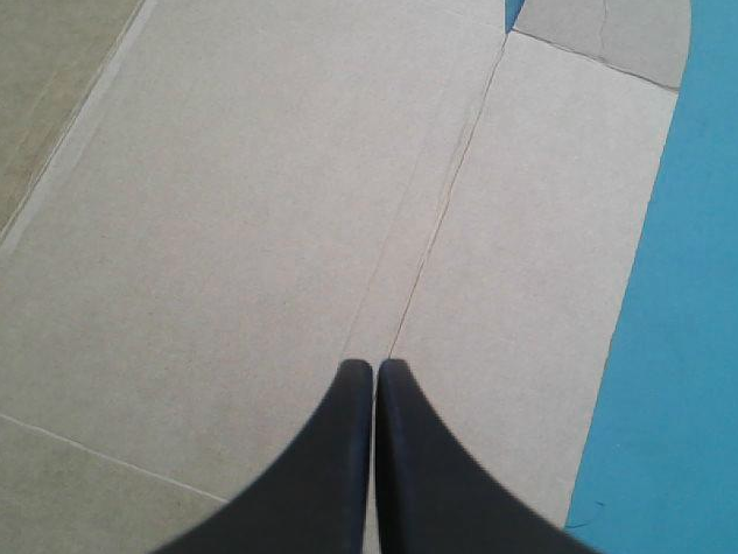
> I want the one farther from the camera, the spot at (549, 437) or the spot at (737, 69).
The spot at (737, 69)
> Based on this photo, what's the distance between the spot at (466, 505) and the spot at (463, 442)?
20.3 cm
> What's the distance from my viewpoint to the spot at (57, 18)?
29.7 cm
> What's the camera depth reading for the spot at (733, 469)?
27.7 cm
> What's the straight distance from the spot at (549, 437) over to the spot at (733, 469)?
9.0 cm
